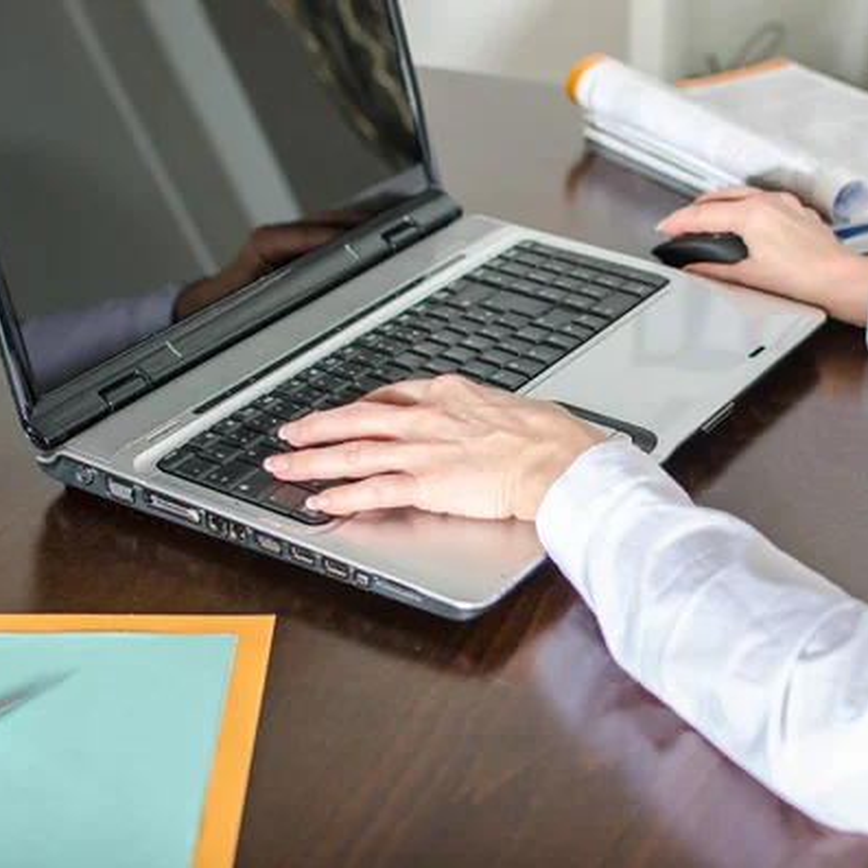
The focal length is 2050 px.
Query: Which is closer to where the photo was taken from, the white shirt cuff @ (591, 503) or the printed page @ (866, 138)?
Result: The white shirt cuff
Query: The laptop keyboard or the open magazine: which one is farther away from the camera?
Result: The open magazine
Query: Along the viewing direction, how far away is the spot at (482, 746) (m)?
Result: 0.95 m
